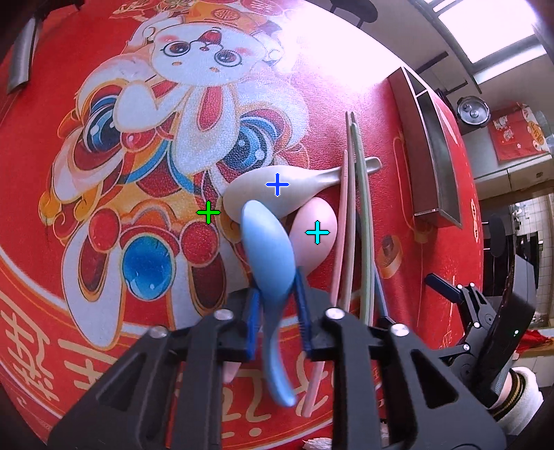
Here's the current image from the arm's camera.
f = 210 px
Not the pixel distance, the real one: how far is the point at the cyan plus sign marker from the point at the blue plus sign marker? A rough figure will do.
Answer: 42 millimeters
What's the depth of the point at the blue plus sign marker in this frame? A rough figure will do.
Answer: 135 millimeters
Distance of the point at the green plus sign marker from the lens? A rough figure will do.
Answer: 132 millimeters
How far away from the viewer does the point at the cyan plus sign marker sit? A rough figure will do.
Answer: 143 millimeters
